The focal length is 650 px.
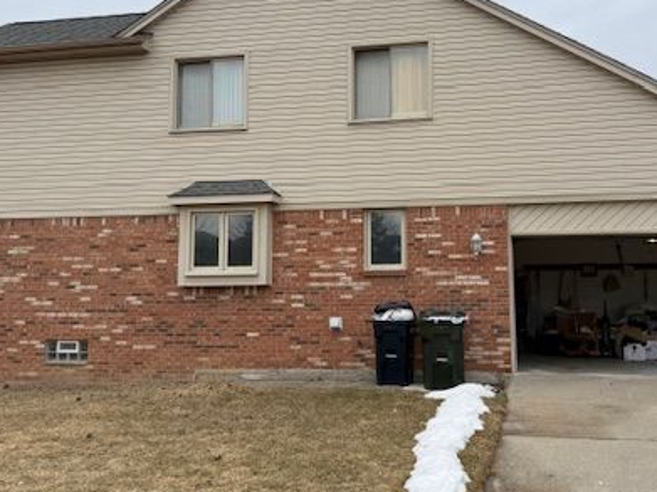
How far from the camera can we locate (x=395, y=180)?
1048 centimetres

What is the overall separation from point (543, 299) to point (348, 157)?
7284mm

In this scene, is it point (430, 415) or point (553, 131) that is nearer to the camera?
point (430, 415)

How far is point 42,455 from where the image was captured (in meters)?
7.07

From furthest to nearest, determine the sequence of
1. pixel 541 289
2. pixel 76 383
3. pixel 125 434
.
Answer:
pixel 541 289, pixel 76 383, pixel 125 434

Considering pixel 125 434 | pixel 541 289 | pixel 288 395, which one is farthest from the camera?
pixel 541 289

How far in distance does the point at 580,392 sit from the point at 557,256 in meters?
6.97

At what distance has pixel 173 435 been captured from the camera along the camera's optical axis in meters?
7.68

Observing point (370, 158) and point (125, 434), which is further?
point (370, 158)

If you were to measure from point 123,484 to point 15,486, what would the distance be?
3.15 feet

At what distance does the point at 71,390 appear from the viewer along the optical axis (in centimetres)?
1123

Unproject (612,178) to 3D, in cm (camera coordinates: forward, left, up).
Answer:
(966, -435, 103)

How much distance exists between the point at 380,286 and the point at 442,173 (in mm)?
2057

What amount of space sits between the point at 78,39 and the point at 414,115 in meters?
6.30

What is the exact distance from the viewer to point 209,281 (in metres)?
11.0

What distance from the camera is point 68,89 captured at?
39.5 feet

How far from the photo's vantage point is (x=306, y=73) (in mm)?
11018

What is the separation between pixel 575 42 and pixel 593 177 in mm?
2093

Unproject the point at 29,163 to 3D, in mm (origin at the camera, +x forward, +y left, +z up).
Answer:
(12096, 5298, 1489)

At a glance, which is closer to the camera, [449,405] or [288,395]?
[449,405]

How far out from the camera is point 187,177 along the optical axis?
37.4ft

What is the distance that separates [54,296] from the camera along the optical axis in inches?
467

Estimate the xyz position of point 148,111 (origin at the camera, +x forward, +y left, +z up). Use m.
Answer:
(11.63, 3.12, 2.36)
